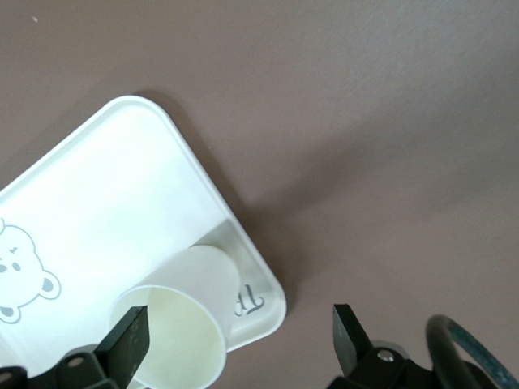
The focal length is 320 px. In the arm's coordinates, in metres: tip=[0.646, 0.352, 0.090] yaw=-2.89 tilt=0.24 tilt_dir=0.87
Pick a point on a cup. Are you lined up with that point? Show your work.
Cup: at (190, 293)
Where the gripper would land: (268, 241)
Gap right in the image ≈ -0.032 m
Gap up in the image ≈ 0.001 m
Image right, in the arm's axes = (cos(yaw), sin(yaw)) = (cos(-2.89), sin(-2.89)) = (-0.969, -0.249)
Image up, in the arm's axes = (-sin(yaw), cos(yaw)) = (0.249, -0.969)
Move = gap right · image right + gap up · image up = -0.032 · (-0.969, -0.249) + 0.001 · (0.249, -0.969) = (0.031, 0.007) m
Goal = tip + move = (0.646, 0.352) + (0.031, 0.007) = (0.677, 0.359) m
Length of the move = √(0.031² + 0.007²) = 0.032 m
Lined up (within 0.02 m)? 0.032 ≥ 0.02, so no
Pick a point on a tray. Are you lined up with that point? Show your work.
Tray: at (122, 196)
Where the gripper would land: (268, 241)
Gap right in the image ≈ -0.121 m
Gap up in the image ≈ 0.035 m
Image right, in the arm's axes = (cos(yaw), sin(yaw)) = (cos(-2.89), sin(-2.89)) = (-0.969, -0.249)
Image up, in the arm's axes = (-sin(yaw), cos(yaw)) = (0.249, -0.969)
Move = gap right · image right + gap up · image up = -0.121 · (-0.969, -0.249) + 0.035 · (0.249, -0.969) = (0.126, -0.004) m
Goal = tip + move = (0.646, 0.352) + (0.126, -0.004) = (0.772, 0.348) m
Length of the move = √(0.126² + (-0.004)²) = 0.126 m
Lined up (within 0.02 m)? 0.126 ≥ 0.02, so no
